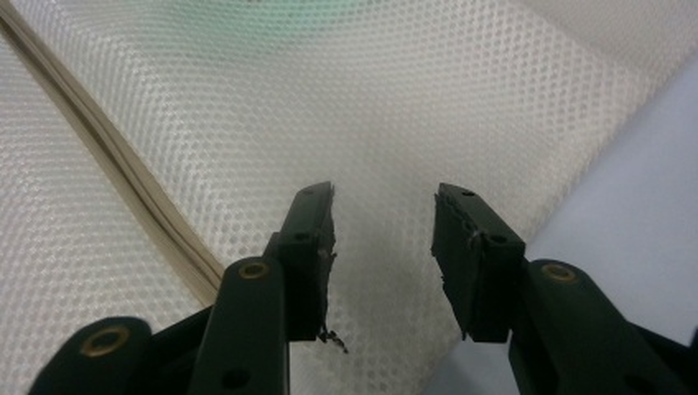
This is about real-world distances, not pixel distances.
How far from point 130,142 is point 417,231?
12.4cm

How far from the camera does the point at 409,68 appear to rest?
0.550 feet

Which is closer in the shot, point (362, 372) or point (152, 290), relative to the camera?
point (362, 372)

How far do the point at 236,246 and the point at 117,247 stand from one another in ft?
0.169

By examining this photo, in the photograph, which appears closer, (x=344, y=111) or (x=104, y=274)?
(x=104, y=274)

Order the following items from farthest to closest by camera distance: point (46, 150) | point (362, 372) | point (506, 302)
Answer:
point (46, 150) → point (362, 372) → point (506, 302)

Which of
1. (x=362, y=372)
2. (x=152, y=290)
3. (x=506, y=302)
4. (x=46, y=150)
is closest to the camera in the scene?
(x=506, y=302)

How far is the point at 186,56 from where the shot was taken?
0.162 meters

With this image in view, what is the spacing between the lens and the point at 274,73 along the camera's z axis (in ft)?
0.543

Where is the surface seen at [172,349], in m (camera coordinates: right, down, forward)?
(-0.031, 0.027, 0.062)

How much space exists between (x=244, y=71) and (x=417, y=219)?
10.4 cm

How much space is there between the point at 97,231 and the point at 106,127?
0.047m

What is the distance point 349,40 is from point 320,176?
74 mm

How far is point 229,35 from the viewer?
0.561ft

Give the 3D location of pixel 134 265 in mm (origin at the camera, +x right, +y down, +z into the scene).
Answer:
(-80, 26, 134)

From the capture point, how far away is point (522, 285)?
0.070 meters

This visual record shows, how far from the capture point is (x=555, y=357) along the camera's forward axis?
0.053 meters

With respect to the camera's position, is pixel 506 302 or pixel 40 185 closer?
pixel 506 302

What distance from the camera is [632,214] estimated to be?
0.140 meters

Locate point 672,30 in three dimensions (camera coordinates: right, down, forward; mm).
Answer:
(152, -78, 167)

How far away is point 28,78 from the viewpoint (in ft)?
0.552

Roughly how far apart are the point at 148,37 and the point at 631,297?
0.746 feet

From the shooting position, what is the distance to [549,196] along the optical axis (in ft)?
0.454
